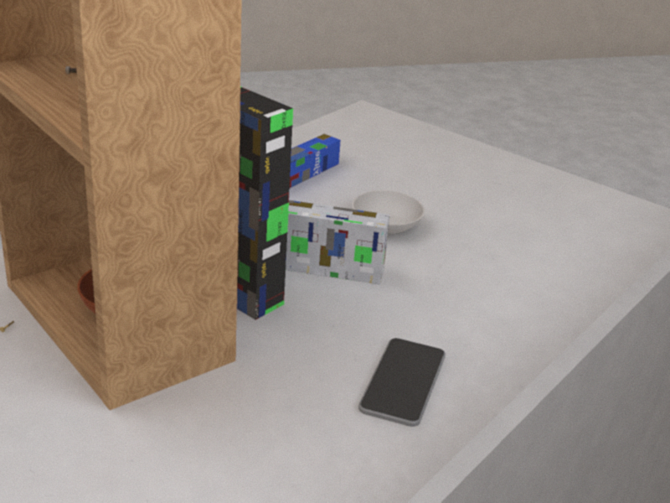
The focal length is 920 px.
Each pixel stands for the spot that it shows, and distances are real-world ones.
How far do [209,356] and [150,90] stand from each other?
1.174ft

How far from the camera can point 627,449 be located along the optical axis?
1.27 metres

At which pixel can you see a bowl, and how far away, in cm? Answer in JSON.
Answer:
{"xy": [394, 205], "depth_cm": 150.5}

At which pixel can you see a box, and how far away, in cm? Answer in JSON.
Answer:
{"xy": [337, 241], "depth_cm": 129.9}

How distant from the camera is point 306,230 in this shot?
129.9 cm

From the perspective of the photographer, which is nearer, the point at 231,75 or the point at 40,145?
the point at 231,75

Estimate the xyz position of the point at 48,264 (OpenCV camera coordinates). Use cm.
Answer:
(-39.1, 1.8, 126.1)

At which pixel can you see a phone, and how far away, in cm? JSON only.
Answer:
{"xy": [403, 382], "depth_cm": 112.1}

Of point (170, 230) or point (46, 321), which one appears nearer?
point (170, 230)

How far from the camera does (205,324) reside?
42.86 inches

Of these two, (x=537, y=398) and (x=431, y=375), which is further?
(x=431, y=375)

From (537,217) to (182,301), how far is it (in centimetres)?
71.2

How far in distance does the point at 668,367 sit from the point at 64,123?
86.3cm

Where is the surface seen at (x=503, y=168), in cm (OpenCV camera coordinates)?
(30.8, -15.1, 168.9)

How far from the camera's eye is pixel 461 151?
1.74 metres

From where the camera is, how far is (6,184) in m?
1.17

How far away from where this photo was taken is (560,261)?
1413mm

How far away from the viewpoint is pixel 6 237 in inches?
47.37

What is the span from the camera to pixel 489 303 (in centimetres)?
130.1

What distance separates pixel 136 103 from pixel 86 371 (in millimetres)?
354
